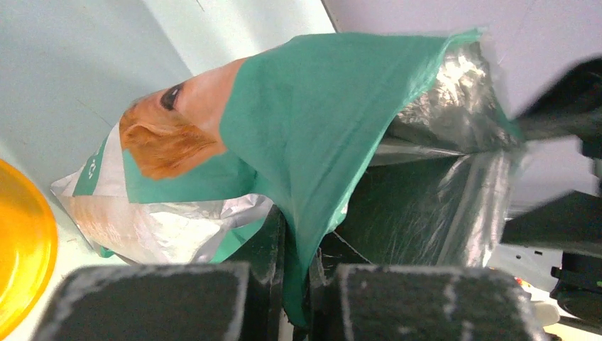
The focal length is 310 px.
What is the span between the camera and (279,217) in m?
0.119

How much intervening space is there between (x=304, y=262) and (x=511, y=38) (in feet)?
2.015

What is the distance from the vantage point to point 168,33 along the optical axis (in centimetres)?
39.3

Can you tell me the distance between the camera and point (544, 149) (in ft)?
1.948

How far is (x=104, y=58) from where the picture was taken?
345mm

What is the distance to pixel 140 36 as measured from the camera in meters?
0.370

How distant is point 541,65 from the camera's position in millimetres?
522

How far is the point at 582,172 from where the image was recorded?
1.915ft

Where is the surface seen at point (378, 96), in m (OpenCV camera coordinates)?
(0.023, -0.023, 0.093)

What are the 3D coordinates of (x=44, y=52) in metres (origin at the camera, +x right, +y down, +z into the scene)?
(-0.265, -0.121, 0.309)

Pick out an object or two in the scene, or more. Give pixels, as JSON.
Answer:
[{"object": "green film", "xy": [312, 249]}]

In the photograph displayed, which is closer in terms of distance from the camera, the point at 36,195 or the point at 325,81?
the point at 325,81

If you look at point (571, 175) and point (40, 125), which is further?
point (571, 175)

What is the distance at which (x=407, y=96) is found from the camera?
89 mm

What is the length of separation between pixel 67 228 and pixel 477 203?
37.8cm

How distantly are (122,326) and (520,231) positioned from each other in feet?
0.659

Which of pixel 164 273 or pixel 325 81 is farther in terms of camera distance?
pixel 325 81
